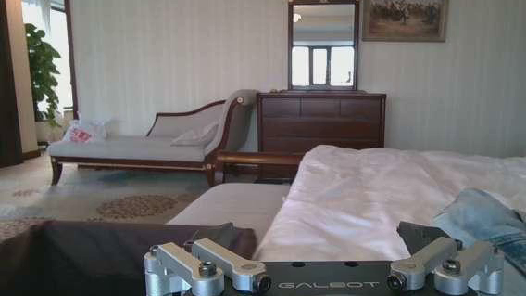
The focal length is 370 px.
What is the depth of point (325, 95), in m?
3.29
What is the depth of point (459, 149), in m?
3.69
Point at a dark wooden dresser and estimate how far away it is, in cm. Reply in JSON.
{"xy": [297, 122], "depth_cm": 333.8}
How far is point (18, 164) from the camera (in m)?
4.04
